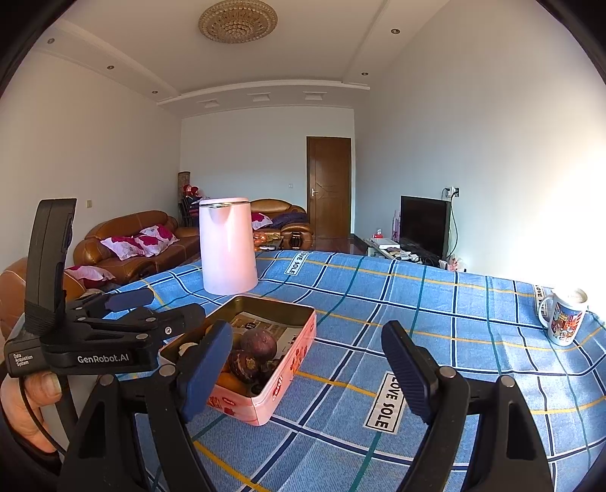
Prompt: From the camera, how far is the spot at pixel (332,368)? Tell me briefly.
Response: I'd estimate 28.1 centimeters.

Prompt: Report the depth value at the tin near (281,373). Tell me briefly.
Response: 23.1 centimeters from the camera.

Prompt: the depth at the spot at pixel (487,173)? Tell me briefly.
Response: I'd say 108.4 centimeters.

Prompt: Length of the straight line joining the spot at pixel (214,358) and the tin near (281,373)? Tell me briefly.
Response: Looks like 16.1 centimeters.

